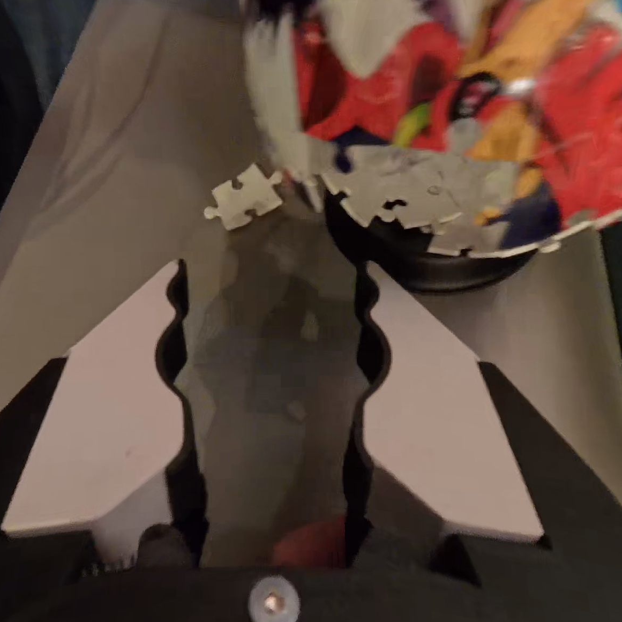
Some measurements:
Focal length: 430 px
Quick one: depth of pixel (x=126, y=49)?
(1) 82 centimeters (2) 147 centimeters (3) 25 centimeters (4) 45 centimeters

(3) 25 centimeters

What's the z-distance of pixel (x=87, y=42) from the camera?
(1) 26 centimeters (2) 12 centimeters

(1) 26 centimeters

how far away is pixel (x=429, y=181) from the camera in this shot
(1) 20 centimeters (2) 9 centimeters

(2) 9 centimeters

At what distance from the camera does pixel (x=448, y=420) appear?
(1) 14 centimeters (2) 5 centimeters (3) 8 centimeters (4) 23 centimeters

(3) 8 centimeters

